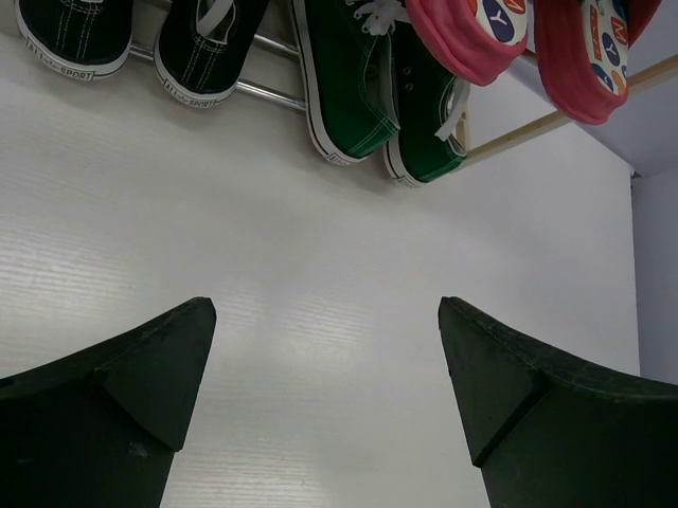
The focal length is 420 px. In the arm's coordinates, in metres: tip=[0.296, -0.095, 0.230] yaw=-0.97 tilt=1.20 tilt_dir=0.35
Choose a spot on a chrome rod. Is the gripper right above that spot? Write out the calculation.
Chrome rod: at (140, 50)
Going straight down, the gripper lands at: (188, 335)
Error right in the picture ≈ -0.061 m
Error up in the picture ≈ 0.217 m
Picture right, in the arm's axes = (cos(yaw), sin(yaw)) = (cos(-0.97), sin(-0.97)) = (0.565, -0.825)
Picture up, in the arm's axes = (-sin(yaw), cos(yaw)) = (0.825, 0.565)
Move = error right × picture right + error up × picture up = -0.061 × (0.565, -0.825) + 0.217 × (0.825, 0.565) = (0.145, 0.173) m
Target = tip + move = (0.296, -0.095) + (0.145, 0.173) = (0.441, 0.078) m
Distance to move = √(0.145² + 0.173²) = 0.226 m
Lined up (within 0.02 m)? 0.226 ≥ 0.02, so no
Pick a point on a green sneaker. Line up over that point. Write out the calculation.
Green sneaker: at (429, 97)
Going straight down, the gripper lands at: (188, 335)
Error right in the picture ≈ 0.180 m
Error up in the picture ≈ 0.222 m
Picture right, in the arm's axes = (cos(yaw), sin(yaw)) = (cos(-0.97), sin(-0.97)) = (0.565, -0.825)
Picture up, in the arm's axes = (-sin(yaw), cos(yaw)) = (0.825, 0.565)
Move = error right × picture right + error up × picture up = 0.180 × (0.565, -0.825) + 0.222 × (0.825, 0.565) = (0.285, -0.023) m
Target = tip + move = (0.296, -0.095) + (0.285, -0.023) = (0.581, -0.118) m
Distance to move = √(0.285² + (-0.023)²) = 0.286 m
Lined up before the move (within 0.02 m)? 0.286 ≥ 0.02, so no
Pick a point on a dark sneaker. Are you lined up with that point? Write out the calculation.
Dark sneaker: at (81, 37)
Going straight down, the gripper lands at: (188, 335)
Error right in the picture ≈ -0.097 m
Error up in the picture ≈ 0.174 m
Picture right, in the arm's axes = (cos(yaw), sin(yaw)) = (cos(-0.97), sin(-0.97)) = (0.565, -0.825)
Picture up, in the arm's axes = (-sin(yaw), cos(yaw)) = (0.825, 0.565)
Move = error right × picture right + error up × picture up = -0.097 × (0.565, -0.825) + 0.174 × (0.825, 0.565) = (0.089, 0.178) m
Target = tip + move = (0.296, -0.095) + (0.089, 0.178) = (0.385, 0.083) m
Distance to move = √(0.089² + 0.178²) = 0.199 m
Lined up (within 0.02 m)? 0.199 ≥ 0.02, so no
